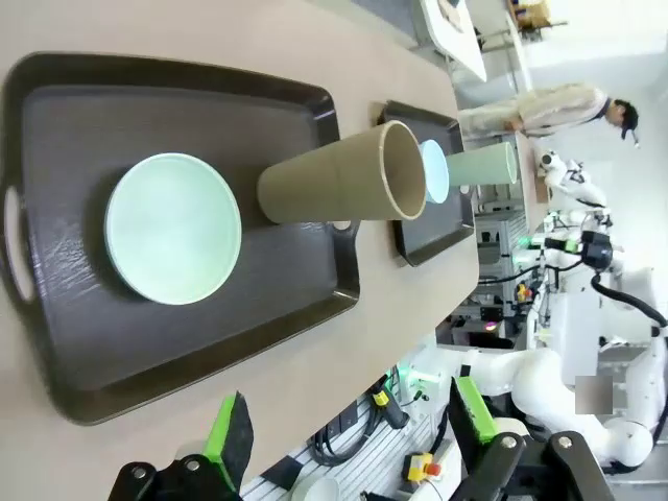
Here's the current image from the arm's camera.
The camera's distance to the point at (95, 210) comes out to twenty-seven centimetres.
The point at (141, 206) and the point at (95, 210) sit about four centimetres from each other.
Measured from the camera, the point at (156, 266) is twenty-nine centimetres away.
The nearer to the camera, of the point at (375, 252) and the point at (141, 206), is the point at (141, 206).
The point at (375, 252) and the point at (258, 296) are twenty-eight centimetres apart.
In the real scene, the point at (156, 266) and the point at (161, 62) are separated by nineteen centimetres, point to point.
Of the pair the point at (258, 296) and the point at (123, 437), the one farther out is the point at (258, 296).
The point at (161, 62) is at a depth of thirty centimetres.
